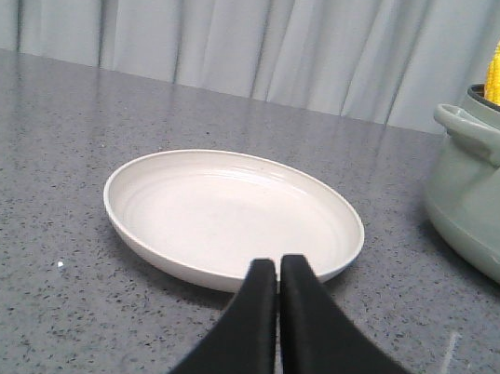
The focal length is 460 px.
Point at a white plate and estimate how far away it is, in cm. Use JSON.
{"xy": [231, 211], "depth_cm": 37.9}
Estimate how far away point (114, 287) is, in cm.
28.1
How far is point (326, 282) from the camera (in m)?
0.33
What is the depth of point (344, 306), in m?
0.31
